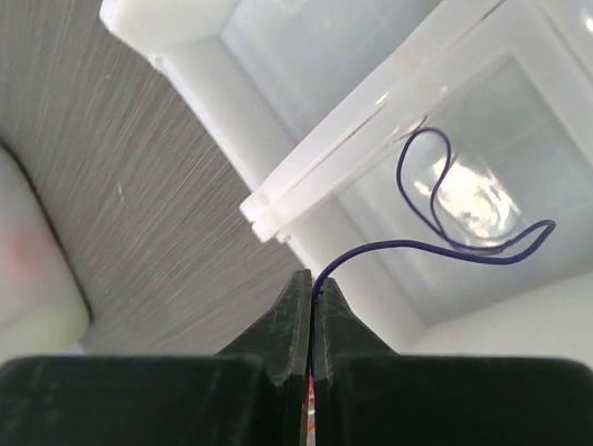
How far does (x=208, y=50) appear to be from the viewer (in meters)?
0.262

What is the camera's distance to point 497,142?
195 millimetres

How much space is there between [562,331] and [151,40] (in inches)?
9.35

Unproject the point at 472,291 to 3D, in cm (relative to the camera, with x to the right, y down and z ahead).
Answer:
(9.7, 3.8, 23.4)

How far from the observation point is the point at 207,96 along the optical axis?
0.822 feet

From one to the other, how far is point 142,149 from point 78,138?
0.335ft

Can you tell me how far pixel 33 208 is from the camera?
21.86 inches

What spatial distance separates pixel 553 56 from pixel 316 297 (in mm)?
87

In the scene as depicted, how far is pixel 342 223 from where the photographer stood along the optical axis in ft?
0.860

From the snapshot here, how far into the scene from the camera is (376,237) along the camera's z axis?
0.261 meters

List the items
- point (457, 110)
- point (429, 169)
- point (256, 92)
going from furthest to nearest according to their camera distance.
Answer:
point (256, 92)
point (429, 169)
point (457, 110)

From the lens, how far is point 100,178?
447mm

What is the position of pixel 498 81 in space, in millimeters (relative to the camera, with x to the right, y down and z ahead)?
(87, -61, 184)

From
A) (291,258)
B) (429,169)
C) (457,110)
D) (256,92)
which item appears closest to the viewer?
(457,110)

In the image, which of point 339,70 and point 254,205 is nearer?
point 254,205

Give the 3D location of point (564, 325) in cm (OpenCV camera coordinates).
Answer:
(10.6, 4.1, 16.5)

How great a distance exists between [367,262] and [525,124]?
11.5cm

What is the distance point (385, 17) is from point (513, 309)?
15.3 cm

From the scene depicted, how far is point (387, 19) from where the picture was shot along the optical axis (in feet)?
0.673

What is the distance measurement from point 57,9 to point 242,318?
0.981 ft

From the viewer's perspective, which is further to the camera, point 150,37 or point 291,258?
point 291,258

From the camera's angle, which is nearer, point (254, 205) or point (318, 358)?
point (318, 358)

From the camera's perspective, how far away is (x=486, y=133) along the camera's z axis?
0.197 m
